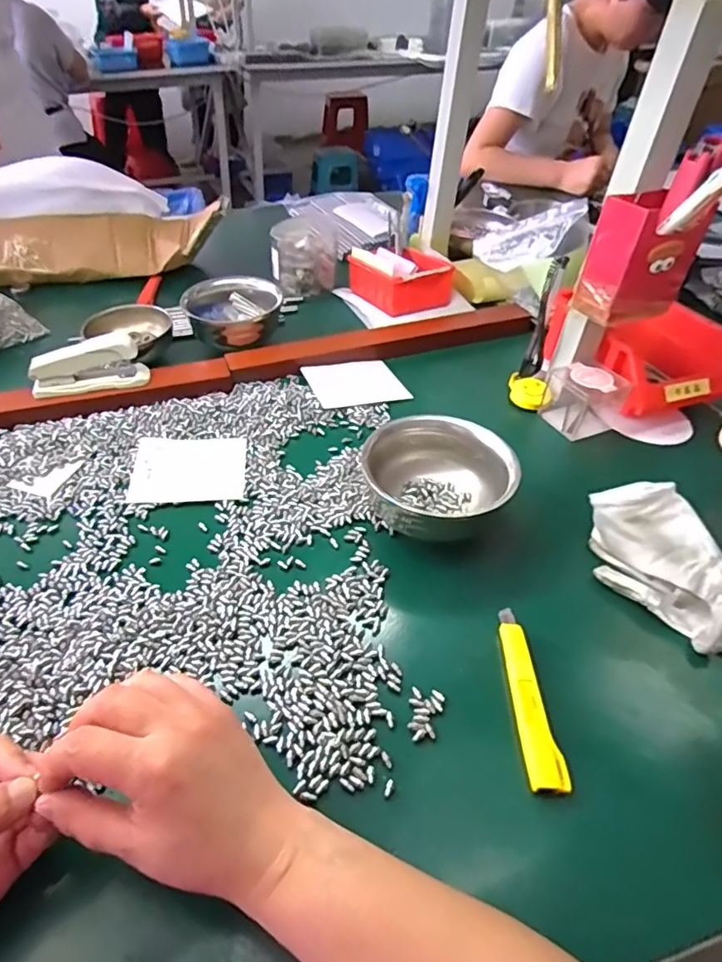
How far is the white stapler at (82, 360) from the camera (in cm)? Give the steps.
Edges: (32, 394), (148, 368)
Real size across the line of sight ≈ 13.2 cm
Size in the image = √((148 − 32)² + (394 − 368)²) = 119 px
Focal length ≈ 550 px
Depth = focal length × real size / size in the image = 550 × 13.2 / 119 = 61.0 cm
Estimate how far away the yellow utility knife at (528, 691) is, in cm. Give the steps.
Edges: (498, 614), (556, 795)
Real size across the line of sight ≈ 12.8 cm
Size in the image = √((556 − 498)² + (795 − 614)²) = 190 px
Depth = focal length × real size / size in the image = 550 × 12.8 / 190 = 37.1 cm
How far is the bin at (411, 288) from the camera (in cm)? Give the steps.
Edges: (348, 284), (453, 282)
Real size across the line of sight ≈ 14.6 cm
Size in the image = √((453 − 348)² + (284 − 282)²) = 105 px
Depth = focal length × real size / size in the image = 550 × 14.6 / 105 = 76.5 cm
